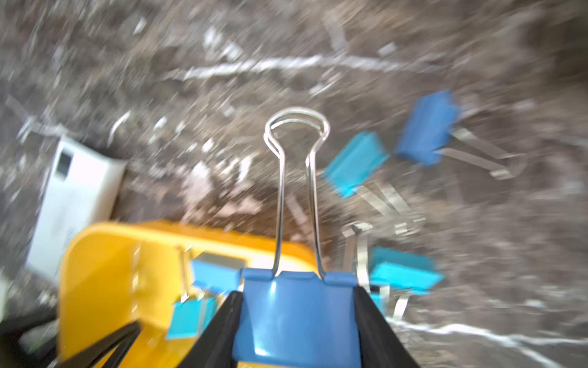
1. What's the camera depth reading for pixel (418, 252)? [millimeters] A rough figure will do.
198
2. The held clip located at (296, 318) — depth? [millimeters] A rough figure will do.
79
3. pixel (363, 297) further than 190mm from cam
No.
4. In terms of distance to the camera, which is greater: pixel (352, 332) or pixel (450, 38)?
pixel (450, 38)
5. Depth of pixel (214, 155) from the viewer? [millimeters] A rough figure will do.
223
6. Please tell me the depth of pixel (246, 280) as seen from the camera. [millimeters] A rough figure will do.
87
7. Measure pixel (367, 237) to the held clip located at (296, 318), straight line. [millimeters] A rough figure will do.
145
